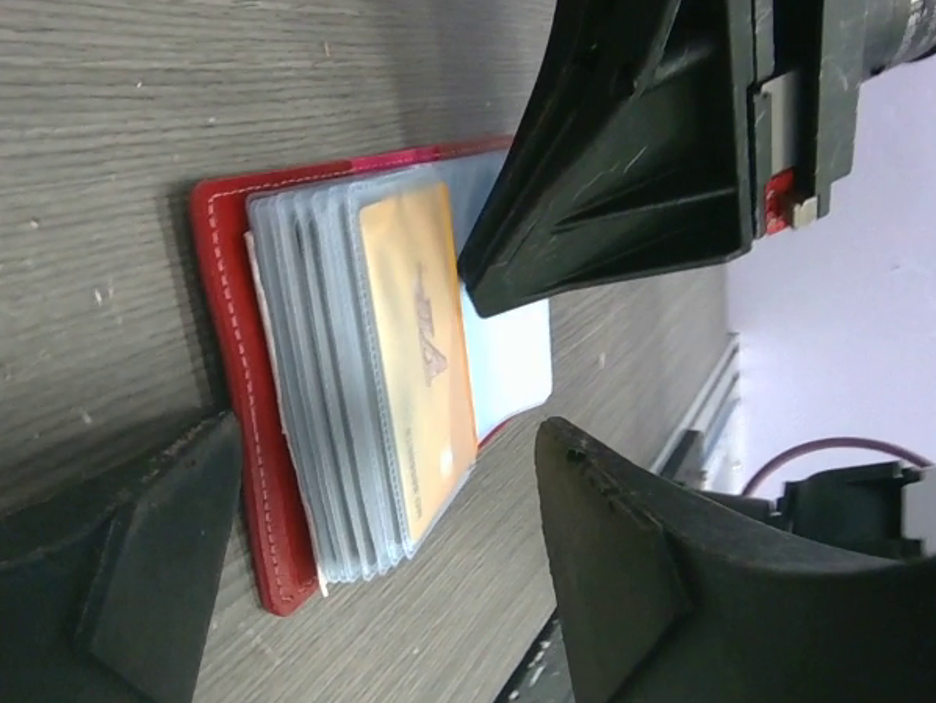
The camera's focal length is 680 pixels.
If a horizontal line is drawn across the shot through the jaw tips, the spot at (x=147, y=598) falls below it.
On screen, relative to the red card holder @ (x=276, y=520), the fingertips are higher.
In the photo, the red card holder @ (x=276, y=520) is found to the left of the gripper.
